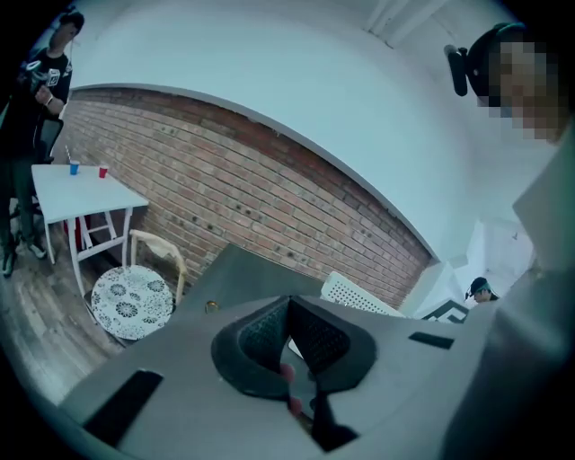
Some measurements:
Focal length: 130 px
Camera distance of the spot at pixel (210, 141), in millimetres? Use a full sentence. The spot at pixel (210, 141) sits 620 mm from the camera.
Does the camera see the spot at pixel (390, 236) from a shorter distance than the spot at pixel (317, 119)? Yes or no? no
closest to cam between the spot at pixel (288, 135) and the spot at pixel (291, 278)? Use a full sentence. Comparing how far the spot at pixel (288, 135) and the spot at pixel (291, 278) are from the camera, the nearer is the spot at pixel (288, 135).
